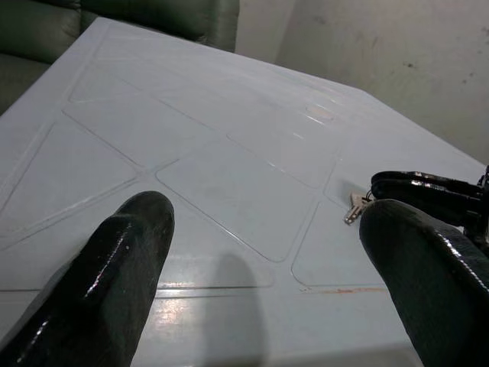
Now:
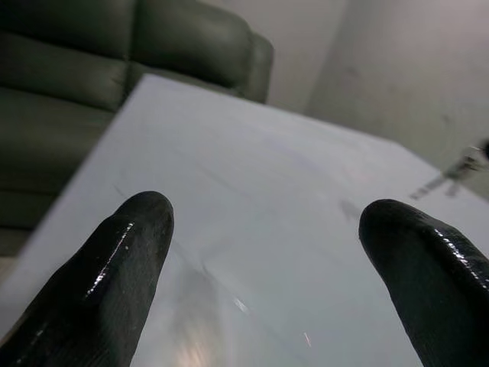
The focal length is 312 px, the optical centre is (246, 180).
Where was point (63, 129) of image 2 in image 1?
[13, 85]
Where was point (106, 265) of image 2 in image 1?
on the gripper
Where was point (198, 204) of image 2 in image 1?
[149, 129]
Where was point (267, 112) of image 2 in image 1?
[230, 58]
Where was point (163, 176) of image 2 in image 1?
[114, 105]
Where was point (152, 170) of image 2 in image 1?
[101, 100]
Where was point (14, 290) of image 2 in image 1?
out of view
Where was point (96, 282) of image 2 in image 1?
on the gripper
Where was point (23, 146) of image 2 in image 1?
out of view
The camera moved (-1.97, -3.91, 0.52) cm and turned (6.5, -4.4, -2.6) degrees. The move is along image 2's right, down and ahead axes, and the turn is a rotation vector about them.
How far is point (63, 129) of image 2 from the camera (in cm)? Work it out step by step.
Same point in image 1: (13, 85)
Lens distortion: small
Corrected for the turn = (13, 85) rotated by (-6.5, 4.4, 2.6) degrees = (57, 117)
Disparity in y = 117 - 129 = -12 px
Pixels from centre = 117 - 180 = -63 px
Depth = (focal length · move down - pixels from centre · move ahead) / disparity = (312 · (-3.91) - (-63) · 0.52) / (-12) = (-1219.92 - (-32.76)) / (-12) = -1187.16 / (-12) = 98.9 cm
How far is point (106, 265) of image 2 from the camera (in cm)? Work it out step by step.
Same point in image 1: it moves with the camera, so can't triangulate
Depth ≈ 6.2 cm
